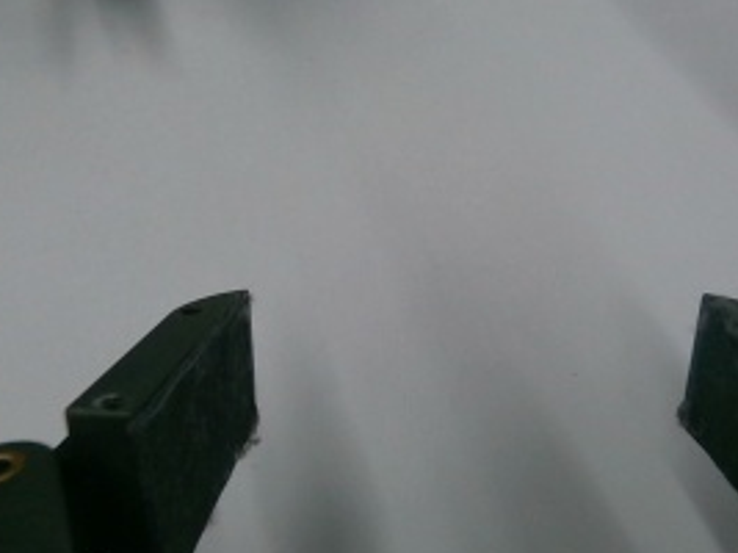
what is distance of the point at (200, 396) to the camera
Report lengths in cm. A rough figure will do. Roughly 8 cm from the viewpoint.
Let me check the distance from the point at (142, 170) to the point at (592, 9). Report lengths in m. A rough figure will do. My estimate is 0.16 m.
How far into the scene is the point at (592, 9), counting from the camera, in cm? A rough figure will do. It's 21 cm away.
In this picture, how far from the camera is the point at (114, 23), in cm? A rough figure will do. Looks like 22 cm.
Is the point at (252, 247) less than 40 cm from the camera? Yes
